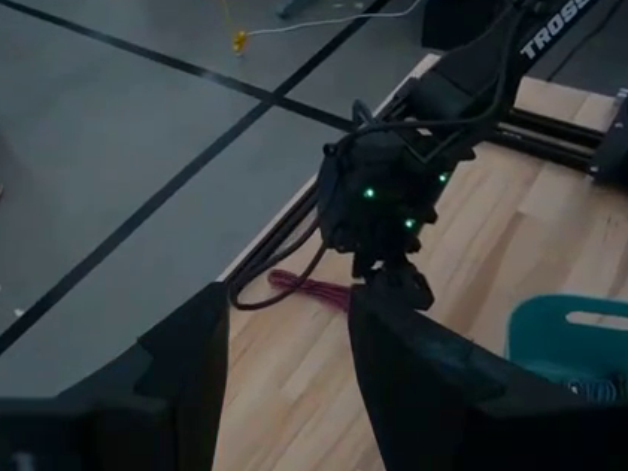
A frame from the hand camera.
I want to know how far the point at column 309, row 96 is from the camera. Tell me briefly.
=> It's 234 centimeters away.
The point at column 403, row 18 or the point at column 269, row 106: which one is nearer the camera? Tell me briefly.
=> It looks like the point at column 269, row 106 is nearer.
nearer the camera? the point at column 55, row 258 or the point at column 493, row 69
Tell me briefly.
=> The point at column 493, row 69 is in front.
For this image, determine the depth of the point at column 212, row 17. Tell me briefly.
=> 294 centimeters, roughly.
